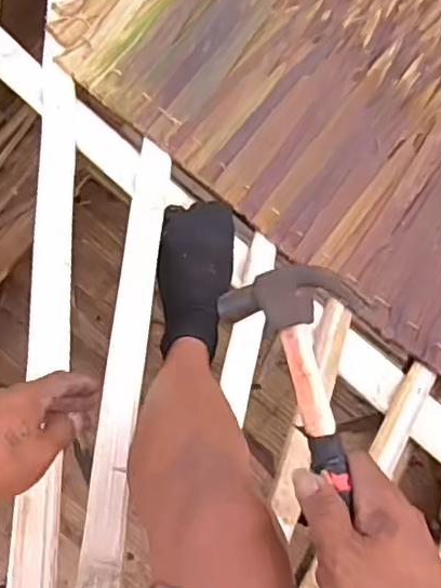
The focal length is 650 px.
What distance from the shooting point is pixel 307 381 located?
42.3 centimetres

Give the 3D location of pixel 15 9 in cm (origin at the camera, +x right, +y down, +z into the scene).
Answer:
(-62.9, -86.8, 195.7)

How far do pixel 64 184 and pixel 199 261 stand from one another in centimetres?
18.7

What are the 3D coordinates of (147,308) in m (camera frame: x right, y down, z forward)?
(-0.084, 0.017, 0.732)

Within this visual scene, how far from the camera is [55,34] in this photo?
0.892 m

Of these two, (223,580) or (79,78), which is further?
(79,78)

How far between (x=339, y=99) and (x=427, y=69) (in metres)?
0.229

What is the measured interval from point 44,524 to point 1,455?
0.165 m

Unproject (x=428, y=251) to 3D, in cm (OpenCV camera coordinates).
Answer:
(28.4, -5.8, 93.1)

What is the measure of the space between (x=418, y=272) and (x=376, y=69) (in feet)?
1.170

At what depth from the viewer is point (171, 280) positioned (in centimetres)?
79.8

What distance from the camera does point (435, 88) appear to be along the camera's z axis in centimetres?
110.3

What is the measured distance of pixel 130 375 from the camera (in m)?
0.685

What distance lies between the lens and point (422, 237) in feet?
3.067

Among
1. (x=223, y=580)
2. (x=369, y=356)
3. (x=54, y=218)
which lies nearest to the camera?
(x=223, y=580)

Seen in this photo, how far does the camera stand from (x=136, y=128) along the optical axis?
2.834 feet

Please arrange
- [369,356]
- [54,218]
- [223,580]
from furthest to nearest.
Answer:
[369,356]
[54,218]
[223,580]

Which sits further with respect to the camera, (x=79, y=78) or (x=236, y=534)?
(x=79, y=78)

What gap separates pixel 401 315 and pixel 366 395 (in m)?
0.122

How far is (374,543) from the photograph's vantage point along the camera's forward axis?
35.5cm

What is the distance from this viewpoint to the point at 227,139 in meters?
0.895

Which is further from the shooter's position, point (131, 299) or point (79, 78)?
point (79, 78)

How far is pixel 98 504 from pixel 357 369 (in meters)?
0.380
